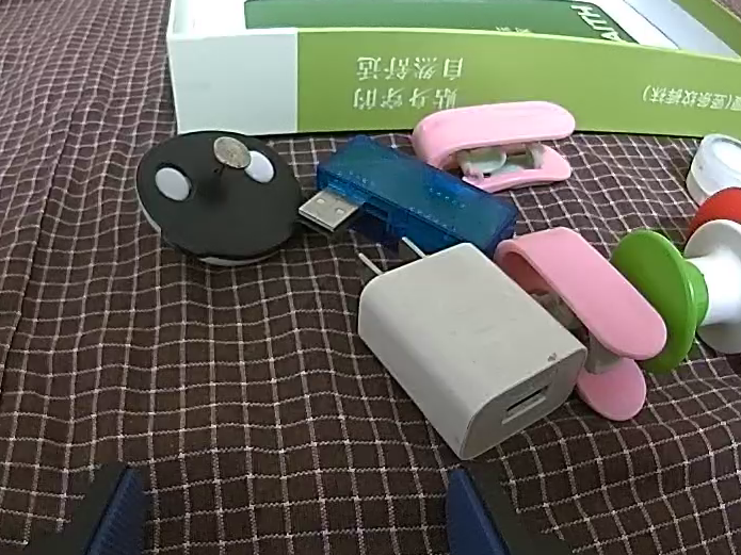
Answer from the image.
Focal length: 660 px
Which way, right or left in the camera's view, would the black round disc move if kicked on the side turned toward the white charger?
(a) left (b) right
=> (a)
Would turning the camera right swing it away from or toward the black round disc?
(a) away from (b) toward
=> (a)
